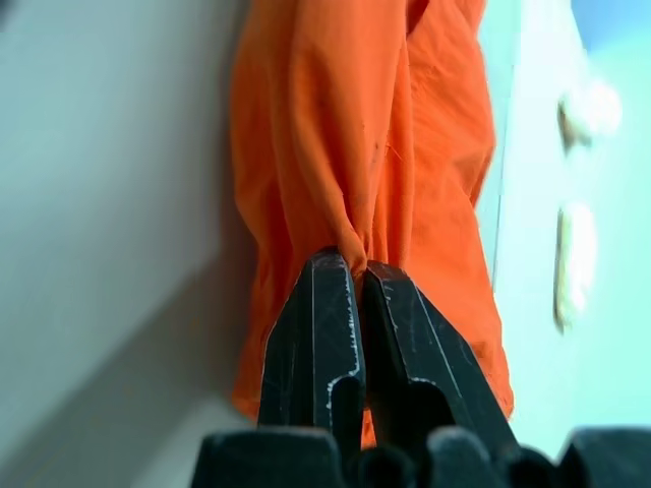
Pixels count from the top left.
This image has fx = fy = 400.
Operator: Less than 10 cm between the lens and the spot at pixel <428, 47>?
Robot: Nope.
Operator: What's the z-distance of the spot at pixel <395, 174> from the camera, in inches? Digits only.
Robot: 4.7
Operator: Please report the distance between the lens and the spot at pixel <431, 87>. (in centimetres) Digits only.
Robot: 18.7
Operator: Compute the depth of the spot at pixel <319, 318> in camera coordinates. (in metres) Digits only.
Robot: 0.066
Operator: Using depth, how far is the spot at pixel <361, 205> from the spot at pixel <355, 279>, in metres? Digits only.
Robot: 0.017
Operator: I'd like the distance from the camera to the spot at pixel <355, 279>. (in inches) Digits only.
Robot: 3.3
